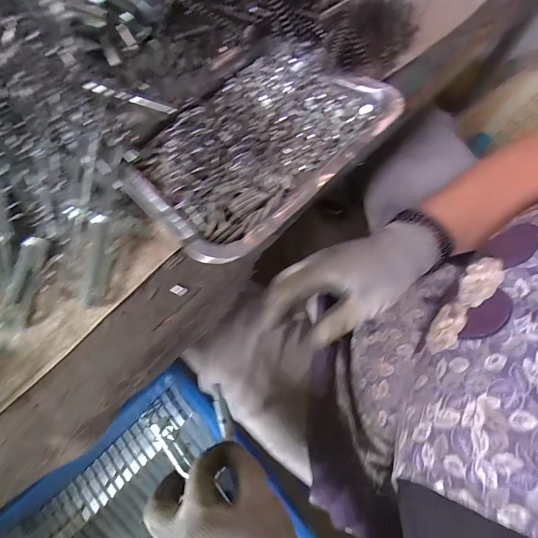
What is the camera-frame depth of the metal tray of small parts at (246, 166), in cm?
29.9
